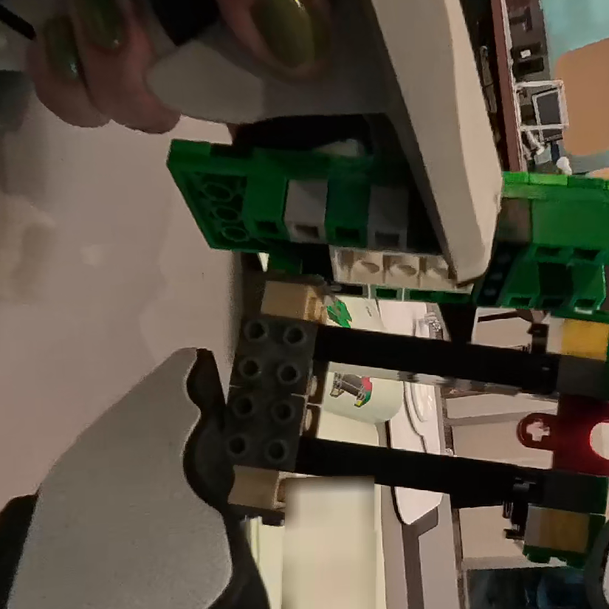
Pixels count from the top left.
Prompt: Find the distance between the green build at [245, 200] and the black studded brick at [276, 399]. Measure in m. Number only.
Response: 0.040

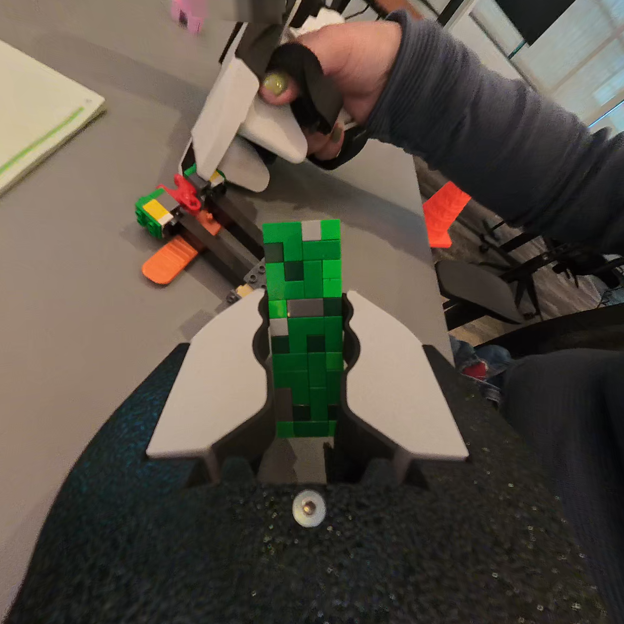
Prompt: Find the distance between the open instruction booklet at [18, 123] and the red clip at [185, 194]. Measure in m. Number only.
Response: 0.092

